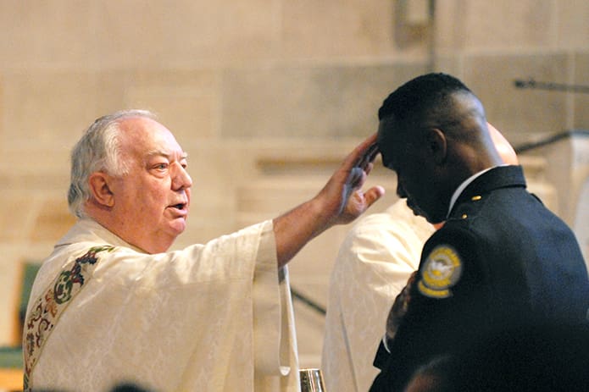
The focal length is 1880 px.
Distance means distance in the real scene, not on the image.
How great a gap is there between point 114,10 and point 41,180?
145 centimetres

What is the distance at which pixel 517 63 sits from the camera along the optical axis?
1337cm

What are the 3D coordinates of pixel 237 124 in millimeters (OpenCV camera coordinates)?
(-429, -538, 14234)

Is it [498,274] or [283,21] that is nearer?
[498,274]

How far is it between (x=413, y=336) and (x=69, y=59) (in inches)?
450

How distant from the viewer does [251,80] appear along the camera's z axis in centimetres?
1423

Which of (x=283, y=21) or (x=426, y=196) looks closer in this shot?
(x=426, y=196)

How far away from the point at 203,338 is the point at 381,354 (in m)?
0.48

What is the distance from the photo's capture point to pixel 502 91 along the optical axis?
13398mm

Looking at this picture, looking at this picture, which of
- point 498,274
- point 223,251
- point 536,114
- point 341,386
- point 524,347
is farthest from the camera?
point 536,114

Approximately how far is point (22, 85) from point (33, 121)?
0.99 feet

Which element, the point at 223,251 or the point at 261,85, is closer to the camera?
the point at 223,251

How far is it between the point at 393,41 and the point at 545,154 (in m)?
1.80

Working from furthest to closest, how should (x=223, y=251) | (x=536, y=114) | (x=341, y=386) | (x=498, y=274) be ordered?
(x=536, y=114), (x=341, y=386), (x=223, y=251), (x=498, y=274)

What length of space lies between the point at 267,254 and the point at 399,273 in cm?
204

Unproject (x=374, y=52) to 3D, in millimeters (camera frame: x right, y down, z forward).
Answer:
(590, -1067, 13953)

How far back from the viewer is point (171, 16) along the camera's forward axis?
1451 cm

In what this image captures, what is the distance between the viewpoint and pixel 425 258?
3.74 metres

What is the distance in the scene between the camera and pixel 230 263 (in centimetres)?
477

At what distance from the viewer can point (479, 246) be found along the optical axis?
12.3 ft

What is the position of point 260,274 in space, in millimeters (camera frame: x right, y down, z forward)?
(-86, 199, 4758)

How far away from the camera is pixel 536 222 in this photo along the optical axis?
405 centimetres

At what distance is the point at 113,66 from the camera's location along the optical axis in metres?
14.6
